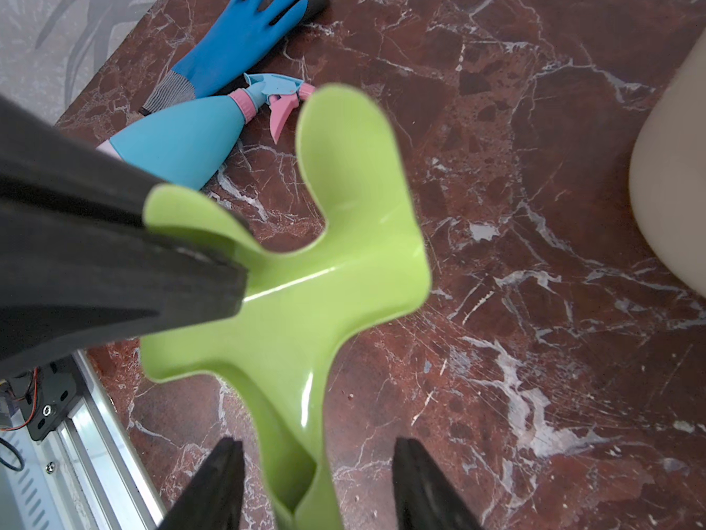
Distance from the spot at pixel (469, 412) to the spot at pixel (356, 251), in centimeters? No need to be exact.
23 cm
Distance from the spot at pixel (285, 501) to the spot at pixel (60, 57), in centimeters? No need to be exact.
68 cm
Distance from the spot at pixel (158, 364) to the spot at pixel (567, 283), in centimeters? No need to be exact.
27 cm
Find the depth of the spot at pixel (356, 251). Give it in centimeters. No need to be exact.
7 cm.
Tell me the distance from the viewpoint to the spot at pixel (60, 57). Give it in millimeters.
Approximately 475 mm.
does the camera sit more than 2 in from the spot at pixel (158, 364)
yes
